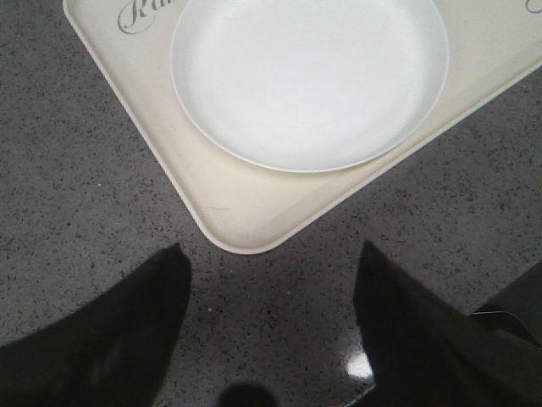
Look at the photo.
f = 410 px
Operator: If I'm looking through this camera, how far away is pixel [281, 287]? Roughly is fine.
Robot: Roughly 24 centimeters.
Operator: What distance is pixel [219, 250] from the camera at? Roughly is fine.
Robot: Roughly 25 centimeters.
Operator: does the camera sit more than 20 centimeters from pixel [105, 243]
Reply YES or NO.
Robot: YES.
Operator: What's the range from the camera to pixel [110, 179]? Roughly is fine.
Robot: Roughly 27 centimeters.
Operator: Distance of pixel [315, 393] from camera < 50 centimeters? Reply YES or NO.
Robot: YES.
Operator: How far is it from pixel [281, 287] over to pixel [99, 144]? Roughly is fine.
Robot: Roughly 16 centimeters.
